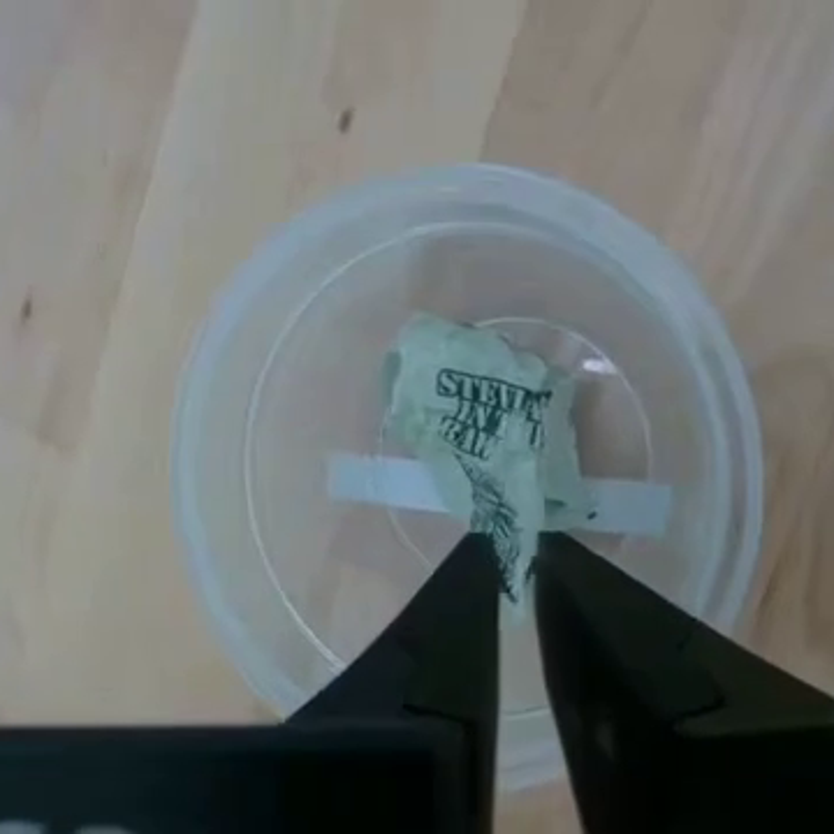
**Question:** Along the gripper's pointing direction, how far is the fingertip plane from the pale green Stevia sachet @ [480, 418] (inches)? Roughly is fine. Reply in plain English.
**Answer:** Along where the gripper points, the separation between its tips and the pale green Stevia sachet @ [480, 418] is 2 in.

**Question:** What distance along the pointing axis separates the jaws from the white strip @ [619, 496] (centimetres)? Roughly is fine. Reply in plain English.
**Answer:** Depth-wise, along the approach, the white strip @ [619, 496] lies in front of the fingers by 6 cm.

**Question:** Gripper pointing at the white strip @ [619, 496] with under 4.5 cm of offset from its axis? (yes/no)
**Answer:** Yes.

